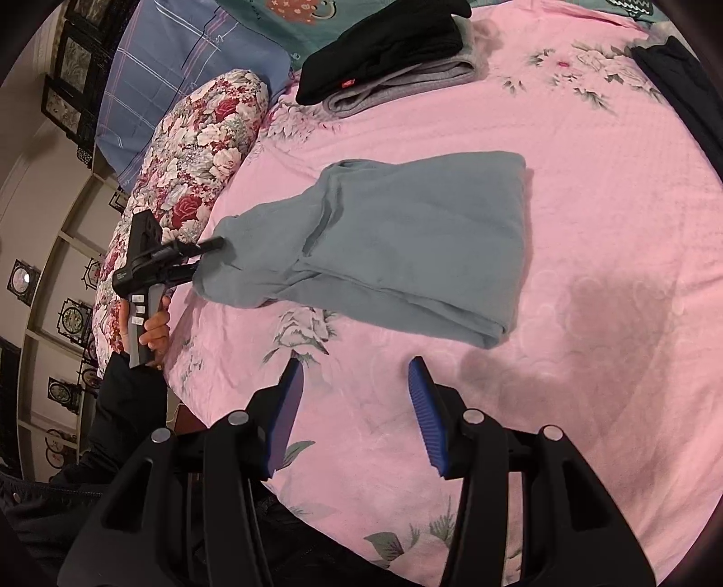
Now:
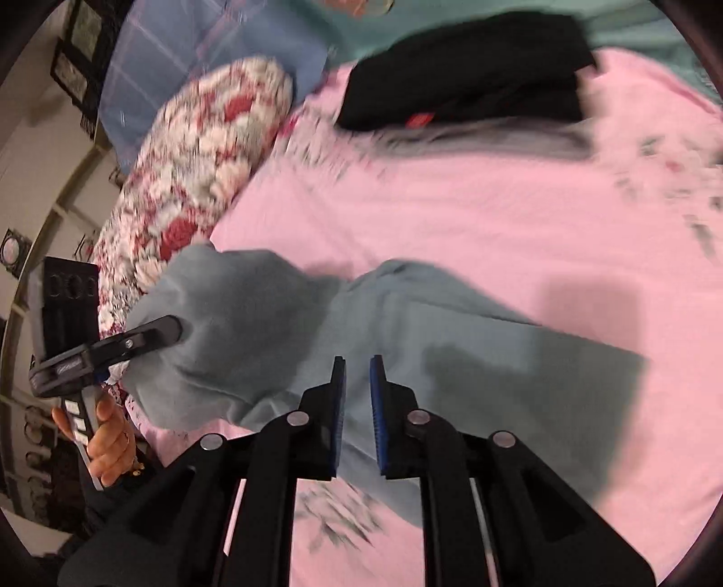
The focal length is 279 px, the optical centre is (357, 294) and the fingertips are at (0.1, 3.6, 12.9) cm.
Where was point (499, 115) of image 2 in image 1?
[403, 66]
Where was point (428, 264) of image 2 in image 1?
[360, 159]
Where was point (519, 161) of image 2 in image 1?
[428, 93]
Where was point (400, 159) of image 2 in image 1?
[345, 116]
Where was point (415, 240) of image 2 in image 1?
[354, 155]
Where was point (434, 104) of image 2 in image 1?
[353, 69]
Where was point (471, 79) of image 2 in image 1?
[375, 47]
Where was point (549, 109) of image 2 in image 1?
[436, 50]
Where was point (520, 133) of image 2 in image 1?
[424, 74]
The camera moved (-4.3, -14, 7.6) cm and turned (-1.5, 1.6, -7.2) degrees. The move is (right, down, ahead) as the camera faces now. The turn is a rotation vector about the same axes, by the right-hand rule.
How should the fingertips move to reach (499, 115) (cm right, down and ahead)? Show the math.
In image 1: (403, 66)
Lens distortion: too large to triangulate
Estimated depth ≈ 17.6 cm
Right of the camera ≈ 11.9 cm
Down from the camera ≈ -15.1 cm
From the fingertips = (right, down, depth) − fingertips = (11.9, -15.1, 17.6) − (0.1, 3.6, 12.9) = (11.8, -18.7, 4.7) cm
Is that point where the fingertips would close? no
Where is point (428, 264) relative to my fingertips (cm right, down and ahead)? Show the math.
In image 1: (360, 159)
Lens distortion: too large to triangulate
Estimated depth ≈ 21.9 cm
Right of the camera = (x − centre x) × depth / focal length = (428 − 357) × 21.9 / 279 = 5.6 cm
Down from the camera = (y − centre y) × depth / focal length = (264 − 294) × 21.9 / 279 = -2.4 cm
From the fingertips = (right, down, depth) − fingertips = (5.6, -2.4, 21.9) − (0.1, 3.6, 12.9) = (5.5, -6.0, 9.0) cm
Is that point where the fingertips would close? no
